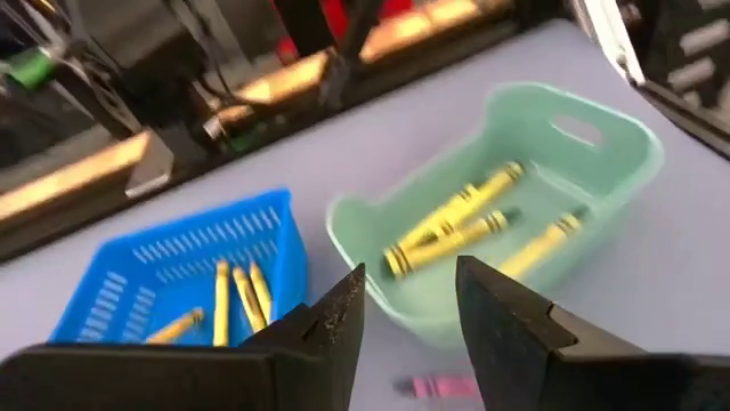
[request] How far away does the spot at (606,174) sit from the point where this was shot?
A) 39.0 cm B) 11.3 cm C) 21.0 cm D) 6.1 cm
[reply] C
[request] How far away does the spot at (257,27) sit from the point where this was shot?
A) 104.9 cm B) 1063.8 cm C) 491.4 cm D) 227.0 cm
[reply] D
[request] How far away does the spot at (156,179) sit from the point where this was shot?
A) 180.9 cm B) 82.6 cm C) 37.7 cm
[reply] C
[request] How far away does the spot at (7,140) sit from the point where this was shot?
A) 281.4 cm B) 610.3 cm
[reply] A
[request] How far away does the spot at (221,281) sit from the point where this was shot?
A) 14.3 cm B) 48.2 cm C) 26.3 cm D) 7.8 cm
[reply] C
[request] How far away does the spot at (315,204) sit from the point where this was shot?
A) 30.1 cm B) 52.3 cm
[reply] A
